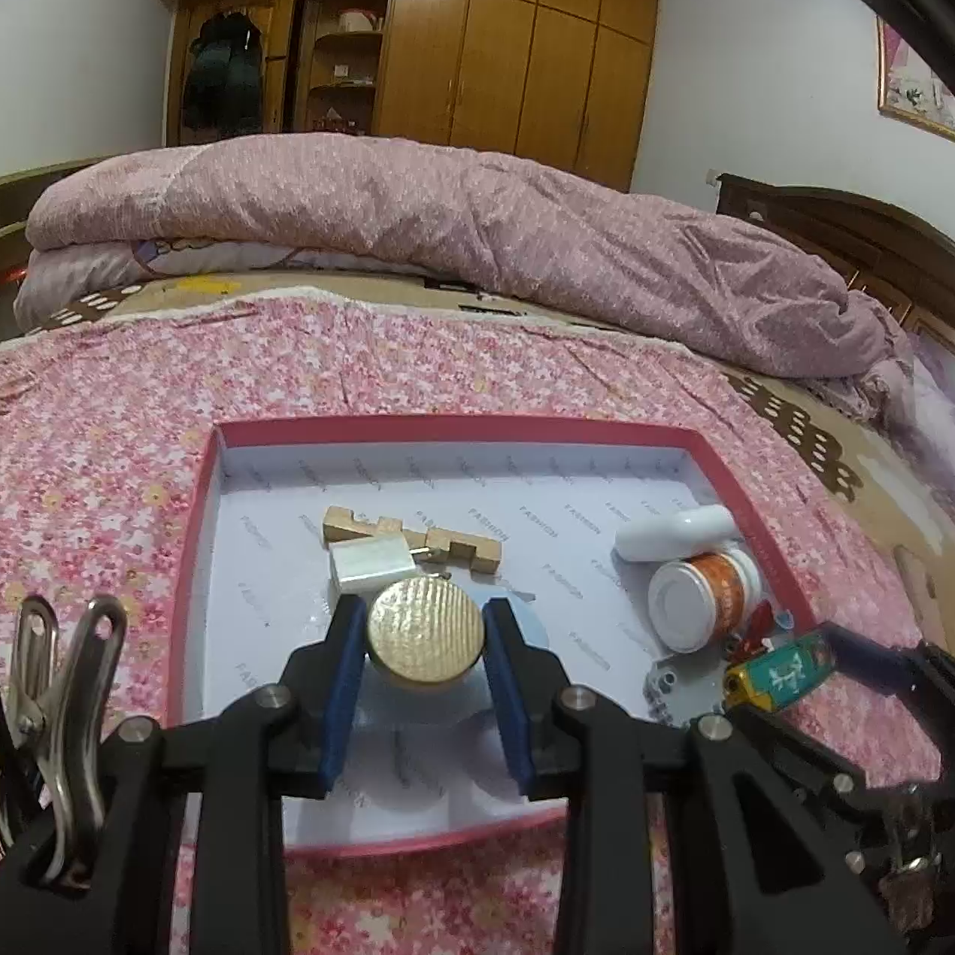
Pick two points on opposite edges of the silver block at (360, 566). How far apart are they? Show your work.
Physical size ≈ 2.9 cm
Opposite edges: (331, 572), (413, 558)
Apparent size = √((413 − 331)² + (572 − 558)²) = 83 px
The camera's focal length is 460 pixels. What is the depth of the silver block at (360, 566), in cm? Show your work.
Depth = focal length × physical size ÷ apparent size = 460 × 2.9 ÷ 83 = 16.1 cm
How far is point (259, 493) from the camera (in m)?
0.21
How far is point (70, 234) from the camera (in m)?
0.47
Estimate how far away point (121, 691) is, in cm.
13.4
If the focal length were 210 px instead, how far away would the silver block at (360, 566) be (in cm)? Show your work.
Depth = focal length × physical size ÷ apparent size = 210 × 2.9 ÷ 83 = 7.3 cm
